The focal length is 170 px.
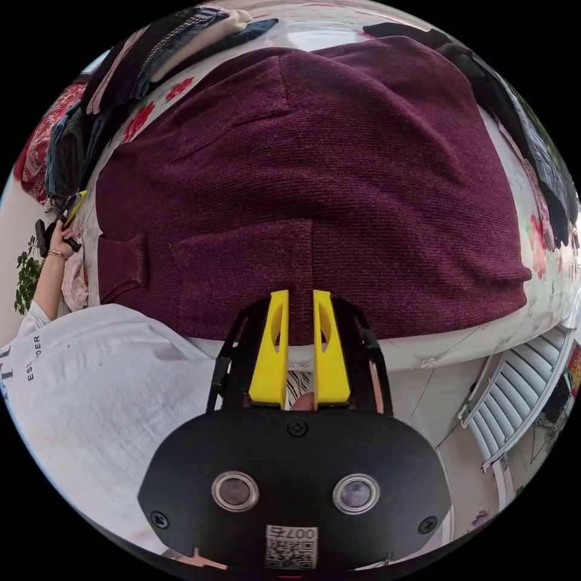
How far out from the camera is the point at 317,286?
0.166 metres

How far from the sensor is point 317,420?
0.046 m
